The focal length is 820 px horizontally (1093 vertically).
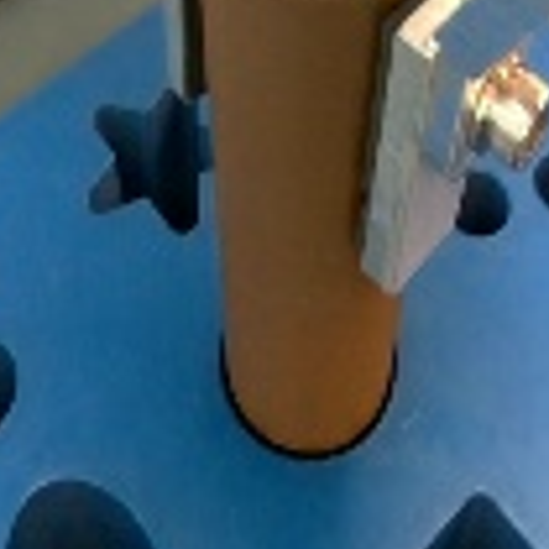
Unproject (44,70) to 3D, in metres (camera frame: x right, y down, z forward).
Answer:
(-0.092, -0.061, 0.326)

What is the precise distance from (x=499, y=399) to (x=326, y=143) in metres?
0.087

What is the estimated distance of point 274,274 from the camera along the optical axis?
0.154 metres

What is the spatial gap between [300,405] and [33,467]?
6.4 centimetres

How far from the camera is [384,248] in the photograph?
13.7 centimetres

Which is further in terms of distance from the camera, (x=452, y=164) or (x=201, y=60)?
(x=201, y=60)

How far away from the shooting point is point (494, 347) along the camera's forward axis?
20.3cm

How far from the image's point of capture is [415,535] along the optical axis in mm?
181

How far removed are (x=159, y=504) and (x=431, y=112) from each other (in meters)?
0.101

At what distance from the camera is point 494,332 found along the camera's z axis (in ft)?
0.674

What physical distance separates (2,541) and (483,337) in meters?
0.120

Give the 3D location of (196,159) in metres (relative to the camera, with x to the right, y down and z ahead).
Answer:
(-0.026, -0.029, 0.272)

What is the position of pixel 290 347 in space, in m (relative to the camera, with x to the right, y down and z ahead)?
(0.003, 0.011, 0.167)

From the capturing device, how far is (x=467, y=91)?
0.380 feet

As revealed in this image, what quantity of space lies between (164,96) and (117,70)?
1.7 cm

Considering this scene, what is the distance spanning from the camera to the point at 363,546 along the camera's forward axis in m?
0.180

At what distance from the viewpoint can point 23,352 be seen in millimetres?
204

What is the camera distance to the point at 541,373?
200mm

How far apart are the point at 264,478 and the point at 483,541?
54 millimetres
